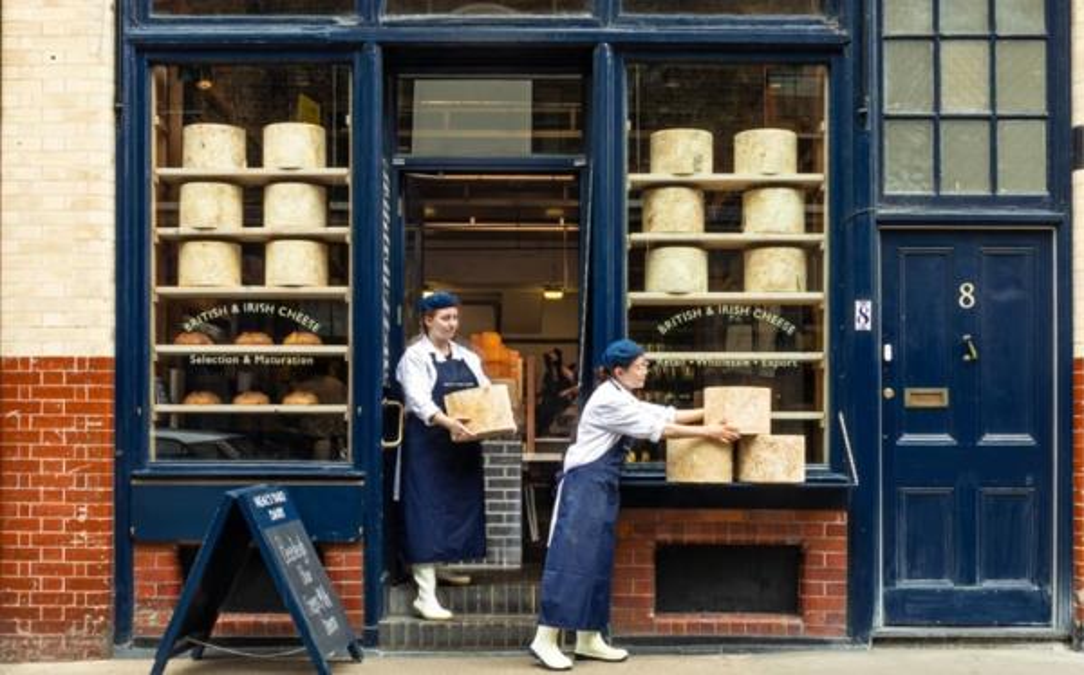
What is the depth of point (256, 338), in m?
8.094
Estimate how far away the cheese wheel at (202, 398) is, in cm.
806.2
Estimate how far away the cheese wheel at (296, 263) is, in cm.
807.0
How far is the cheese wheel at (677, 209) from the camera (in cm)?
814.1
